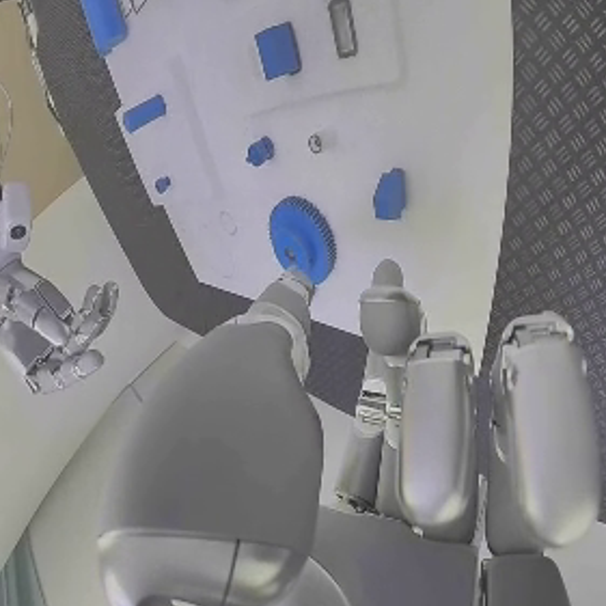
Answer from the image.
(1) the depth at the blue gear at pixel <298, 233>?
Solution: 8.2 in
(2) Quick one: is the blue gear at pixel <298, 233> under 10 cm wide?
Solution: yes
